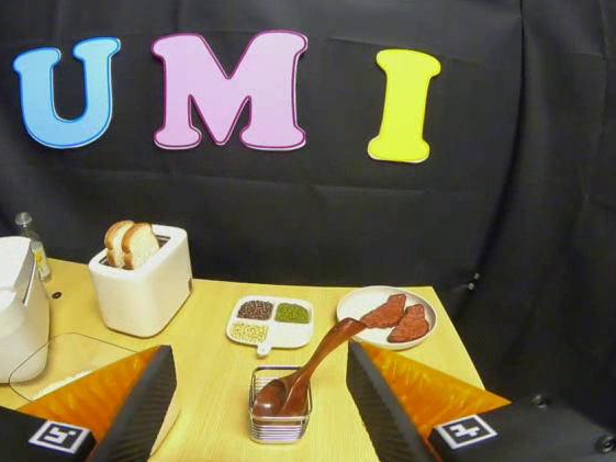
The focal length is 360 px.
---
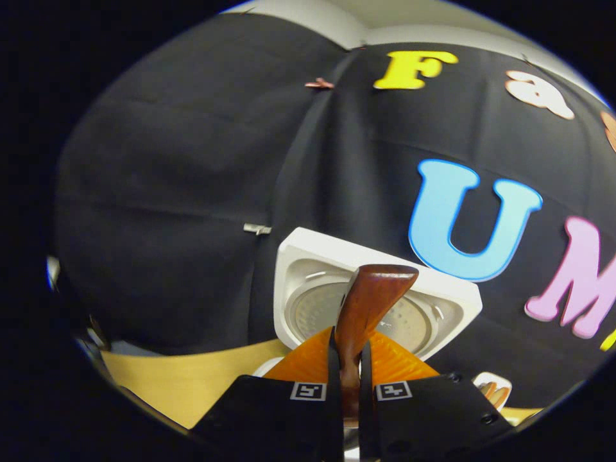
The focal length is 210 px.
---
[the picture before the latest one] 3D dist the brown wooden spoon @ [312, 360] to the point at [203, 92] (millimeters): 656
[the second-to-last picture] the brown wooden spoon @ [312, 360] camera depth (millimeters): 416
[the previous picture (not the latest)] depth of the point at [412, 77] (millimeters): 716
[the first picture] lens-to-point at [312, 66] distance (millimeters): 697
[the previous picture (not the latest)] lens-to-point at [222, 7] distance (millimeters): 622
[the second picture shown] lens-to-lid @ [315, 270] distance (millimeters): 213
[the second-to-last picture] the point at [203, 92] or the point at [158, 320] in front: point at [158, 320]
